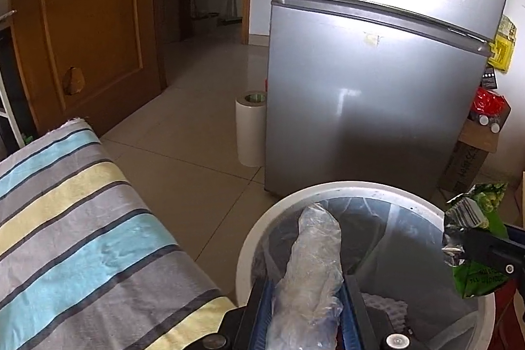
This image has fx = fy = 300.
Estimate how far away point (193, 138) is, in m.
1.186
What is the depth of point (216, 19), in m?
2.673
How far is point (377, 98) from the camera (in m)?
0.619
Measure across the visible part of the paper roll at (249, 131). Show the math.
Actual size ≈ 27.2 cm
Endpoints: (249, 167), (250, 91)
Apparent size = √((250 - 249)² + (167 - 91)²) = 76 px
